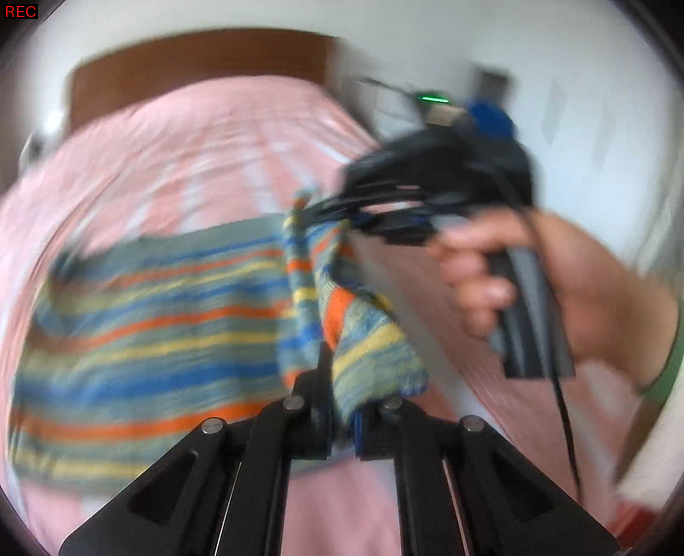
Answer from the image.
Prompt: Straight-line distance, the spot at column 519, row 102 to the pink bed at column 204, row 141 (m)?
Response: 2.005 metres

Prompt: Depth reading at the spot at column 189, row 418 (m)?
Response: 0.119 metres

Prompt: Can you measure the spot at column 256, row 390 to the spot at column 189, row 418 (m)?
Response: 0.045 metres

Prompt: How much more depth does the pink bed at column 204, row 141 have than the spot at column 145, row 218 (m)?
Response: 0.338 metres

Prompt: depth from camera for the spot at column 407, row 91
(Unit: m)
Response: 1.586 metres

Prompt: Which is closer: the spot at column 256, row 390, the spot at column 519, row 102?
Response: The spot at column 256, row 390

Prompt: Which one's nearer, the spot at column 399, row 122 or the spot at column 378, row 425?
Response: The spot at column 378, row 425

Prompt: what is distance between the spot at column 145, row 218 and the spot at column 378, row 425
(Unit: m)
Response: 0.380 metres

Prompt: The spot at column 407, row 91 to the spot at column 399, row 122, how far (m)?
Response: 0.610 metres

